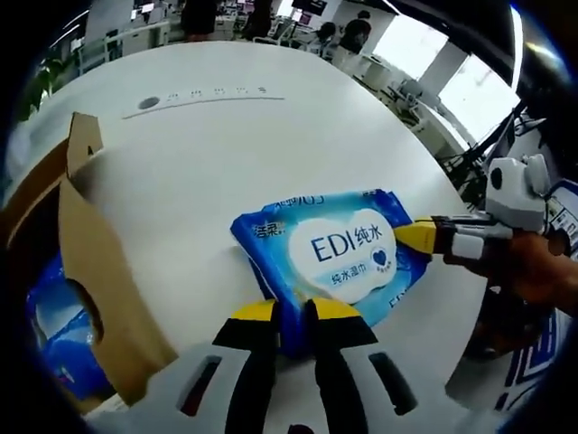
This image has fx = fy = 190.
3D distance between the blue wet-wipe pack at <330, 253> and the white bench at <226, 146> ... 173 mm
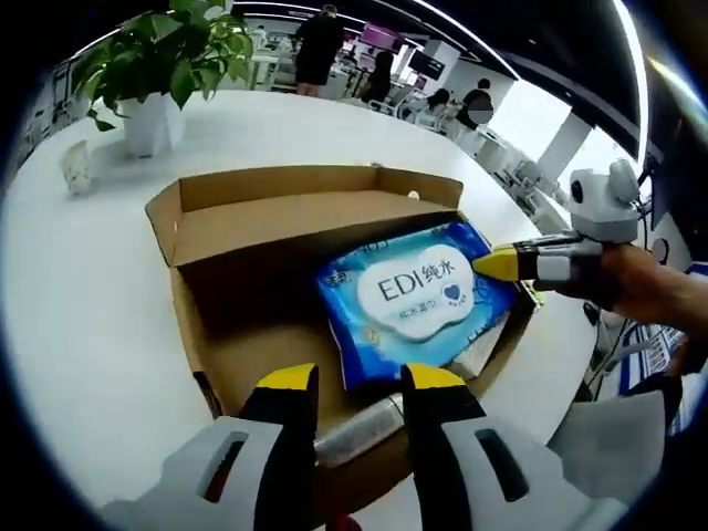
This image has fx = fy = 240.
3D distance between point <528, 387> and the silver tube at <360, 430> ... 273 mm
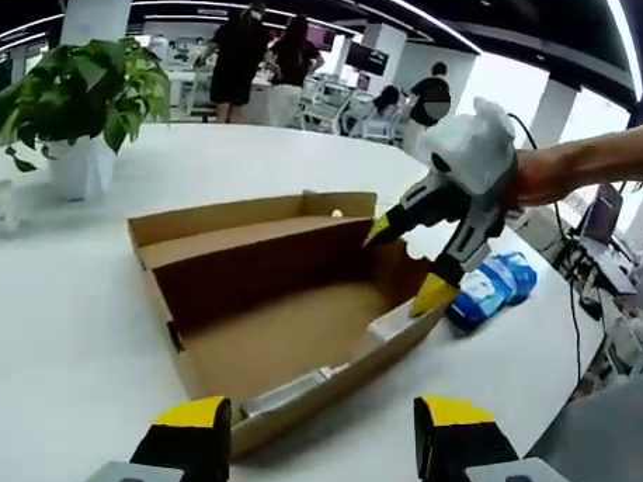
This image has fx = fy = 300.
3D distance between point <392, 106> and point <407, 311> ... 3317 mm
